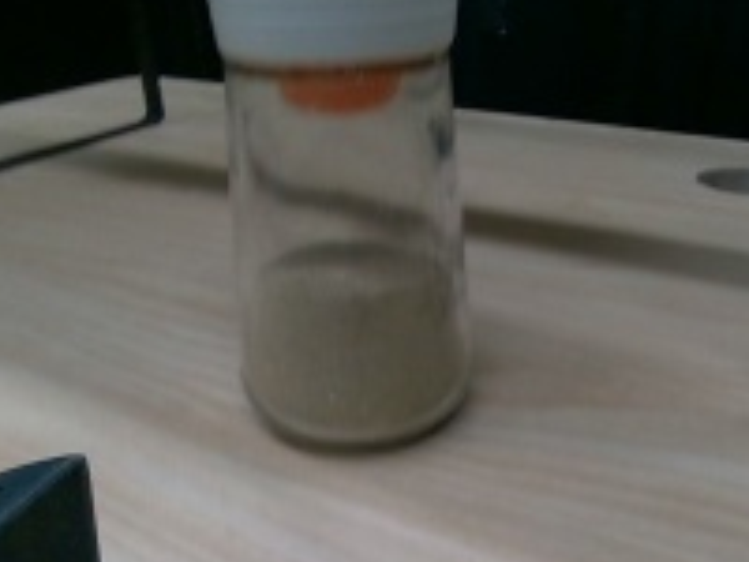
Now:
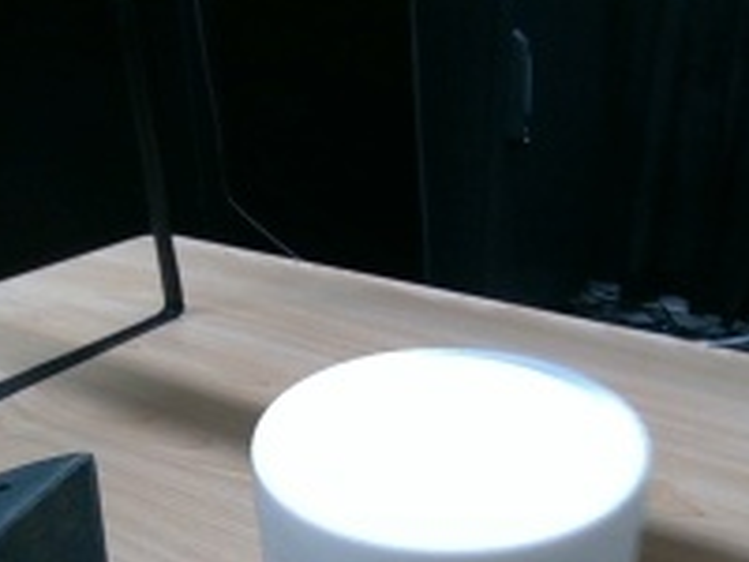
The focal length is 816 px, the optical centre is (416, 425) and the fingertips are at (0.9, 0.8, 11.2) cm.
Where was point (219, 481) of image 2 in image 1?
[197, 210]
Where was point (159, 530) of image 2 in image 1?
[144, 234]
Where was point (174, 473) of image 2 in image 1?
[157, 206]
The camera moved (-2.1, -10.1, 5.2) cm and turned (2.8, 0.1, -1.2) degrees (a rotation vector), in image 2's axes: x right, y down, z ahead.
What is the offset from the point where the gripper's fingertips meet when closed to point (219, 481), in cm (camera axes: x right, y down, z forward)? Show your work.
In image 1: (197, 210)
Lens distortion: small
With the camera's turn undone = (197, 210) rotated by (-2.8, -0.1, 1.2) degrees = (202, 248)
Parallax in y = 248 - 481 = -233 px
Pixels from centre = 248 - 425 = -177 px
Depth = (focal length * move down - pixels from centre * move ahead) / parallax = (816 * (-10.1) - (-177) * 5.2) / (-233) = (-8241.6 - (-920.4)) / (-233) = -7321.2 / (-233) = 31.4 cm
Right of the camera = (x - centre x) * depth / focal length = (219 - 416) * 31.4 / 816 = -7.6 cm
Down from the camera = (y - centre y) * depth / focal length = (481 - 425) * 31.4 / 816 = 2.2 cm
From the fingertips = (right, down, depth) - fingertips = (-7.6, 2.2, 31.4) - (0.9, 0.8, 11.2) = (-8.5, 1.4, 20.2) cm
Between the fingers? no
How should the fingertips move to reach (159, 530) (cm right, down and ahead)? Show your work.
In image 1: (144, 234)
Lens distortion: small
With the camera's turn undone = (144, 234) rotated by (-2.8, -0.1, 1.2) degrees = (149, 270)
Parallax in y = 270 - 530 = -260 px
Pixels from centre = 270 - 425 = -155 px
Depth = (focal length * move down - pixels from centre * move ahead) / parallax = (816 * (-10.1) - (-155) * 5.2) / (-260) = (-8241.6 - (-806)) / (-260) = -7435.6 / (-260) = 28.6 cm
Right of the camera = (x - centre x) * depth / focal length = (159 - 416) * 28.6 / 816 = -9.0 cm
Down from the camera = (y - centre y) * depth / focal length = (530 - 425) * 28.6 / 816 = 3.7 cm
From the fingertips = (right, down, depth) - fingertips = (-9.0, 3.7, 28.6) - (0.9, 0.8, 11.2) = (-9.9, 2.9, 17.4) cm
Between the fingers? no
